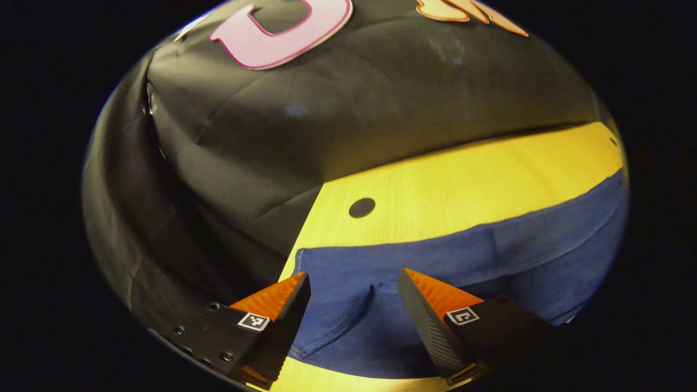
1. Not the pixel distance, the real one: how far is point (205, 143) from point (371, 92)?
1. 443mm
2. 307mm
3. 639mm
1
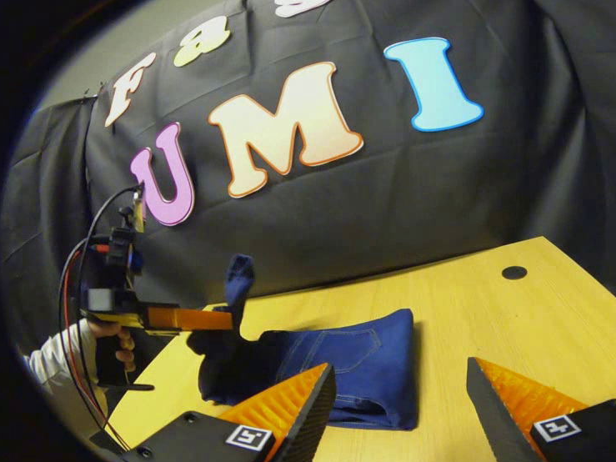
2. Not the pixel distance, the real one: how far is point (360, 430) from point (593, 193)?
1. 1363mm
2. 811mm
2
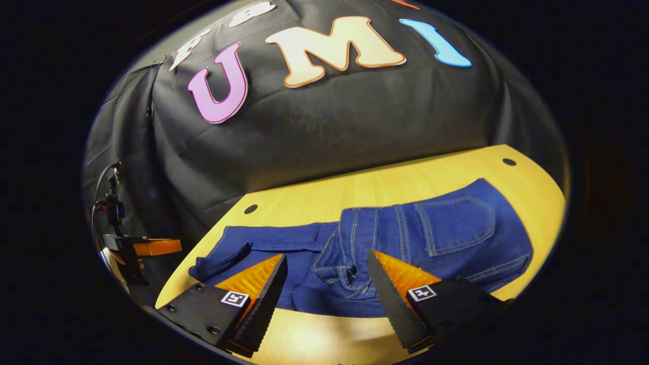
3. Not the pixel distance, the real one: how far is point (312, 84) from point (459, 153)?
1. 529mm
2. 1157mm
1
